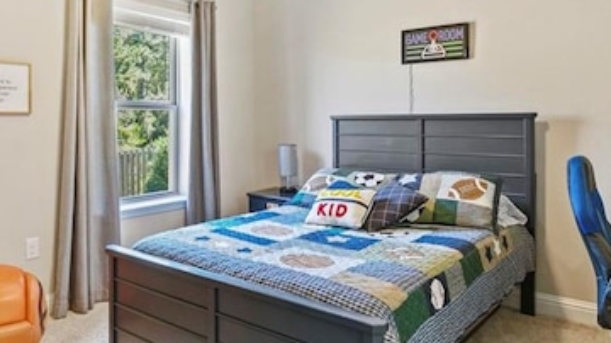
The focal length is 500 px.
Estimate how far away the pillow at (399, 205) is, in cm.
291.4
